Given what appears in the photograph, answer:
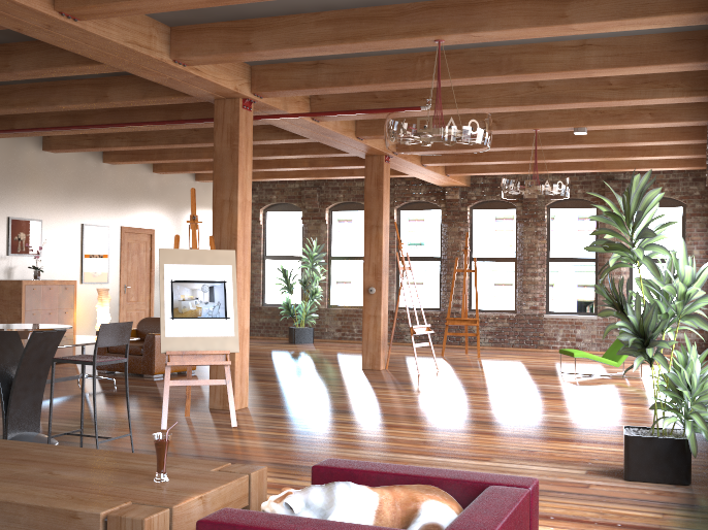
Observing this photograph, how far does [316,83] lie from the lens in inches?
342

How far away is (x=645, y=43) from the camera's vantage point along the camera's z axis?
25.1 ft

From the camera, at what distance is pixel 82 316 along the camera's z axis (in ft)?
47.1

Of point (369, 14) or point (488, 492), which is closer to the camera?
point (488, 492)

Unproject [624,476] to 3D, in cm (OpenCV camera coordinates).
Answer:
(181, 142, 617)

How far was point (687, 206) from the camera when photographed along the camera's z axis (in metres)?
16.2

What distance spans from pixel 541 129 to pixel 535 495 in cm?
810

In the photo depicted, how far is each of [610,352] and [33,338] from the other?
870 centimetres

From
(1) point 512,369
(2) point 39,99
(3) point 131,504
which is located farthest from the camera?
(1) point 512,369

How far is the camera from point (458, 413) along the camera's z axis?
903 centimetres

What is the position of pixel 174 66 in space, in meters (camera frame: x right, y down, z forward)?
(-1.51, -1.67, 7.65)

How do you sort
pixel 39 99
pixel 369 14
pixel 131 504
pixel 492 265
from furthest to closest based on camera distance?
pixel 492 265 > pixel 39 99 > pixel 369 14 > pixel 131 504

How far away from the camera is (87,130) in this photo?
37.5 ft

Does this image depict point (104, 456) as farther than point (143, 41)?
No

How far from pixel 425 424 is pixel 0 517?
5.58 metres

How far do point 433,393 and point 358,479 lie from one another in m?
7.16

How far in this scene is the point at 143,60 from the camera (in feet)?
24.4

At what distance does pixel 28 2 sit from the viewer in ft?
19.5

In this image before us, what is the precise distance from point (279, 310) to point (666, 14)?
1354 cm

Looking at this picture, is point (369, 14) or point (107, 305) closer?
point (369, 14)

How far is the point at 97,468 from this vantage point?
366 centimetres

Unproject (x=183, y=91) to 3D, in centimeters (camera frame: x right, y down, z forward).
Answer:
(-163, -166, 869)

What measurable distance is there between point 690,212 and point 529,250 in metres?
2.87
